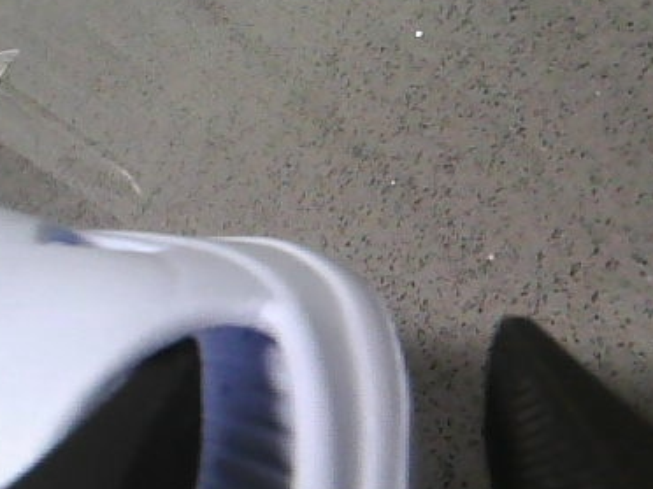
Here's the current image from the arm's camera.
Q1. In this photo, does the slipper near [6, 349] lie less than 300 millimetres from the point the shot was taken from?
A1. Yes

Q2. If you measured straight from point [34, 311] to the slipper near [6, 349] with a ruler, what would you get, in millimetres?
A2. ~6 millimetres

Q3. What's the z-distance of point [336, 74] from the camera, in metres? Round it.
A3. ~0.47 metres

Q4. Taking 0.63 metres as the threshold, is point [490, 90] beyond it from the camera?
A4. No

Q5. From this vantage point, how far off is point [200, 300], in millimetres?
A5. ~115 millimetres

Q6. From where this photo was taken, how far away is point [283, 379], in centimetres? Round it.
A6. ~11 centimetres

